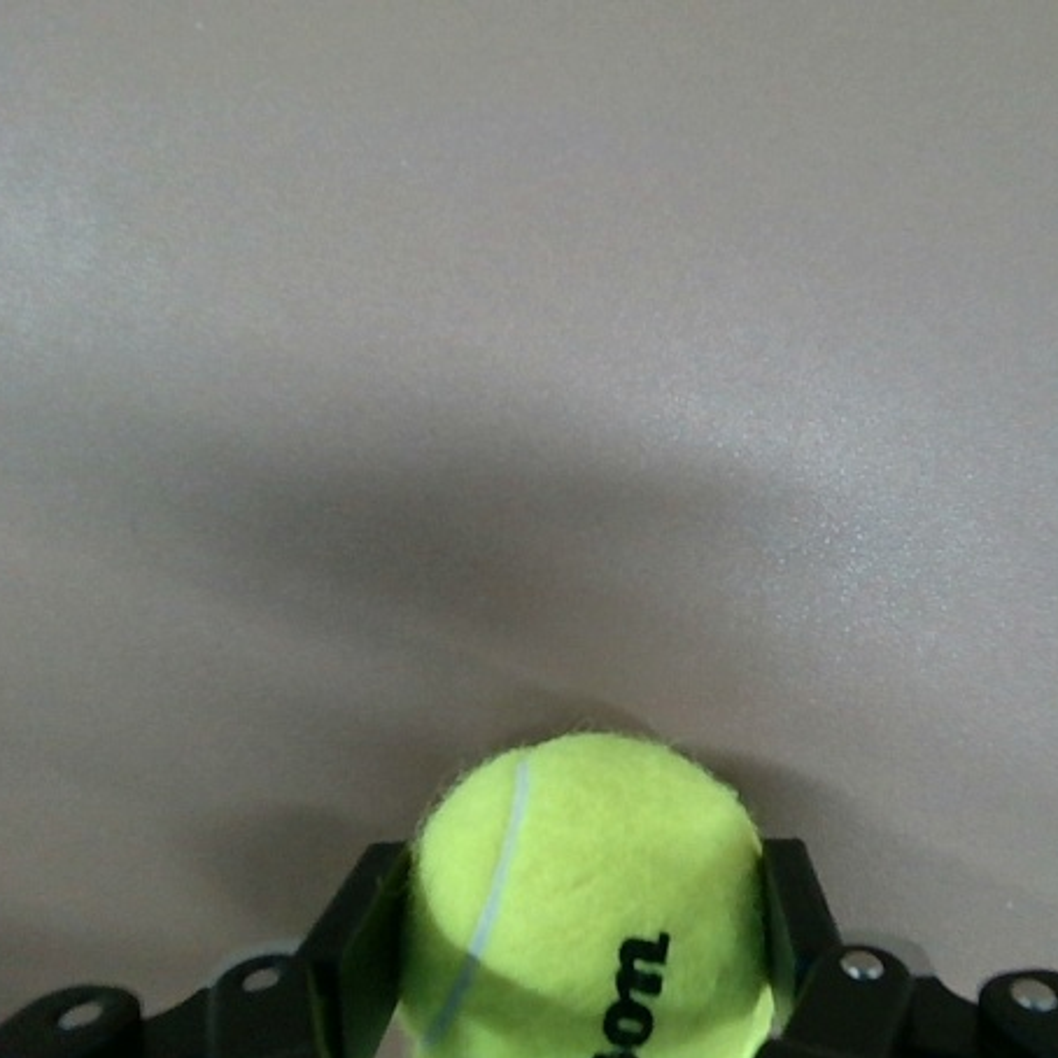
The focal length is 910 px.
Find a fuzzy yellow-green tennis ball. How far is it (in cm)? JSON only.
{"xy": [586, 930], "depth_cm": 12.1}
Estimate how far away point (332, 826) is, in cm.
18.4
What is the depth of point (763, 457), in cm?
18.0
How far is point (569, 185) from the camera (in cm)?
17.9
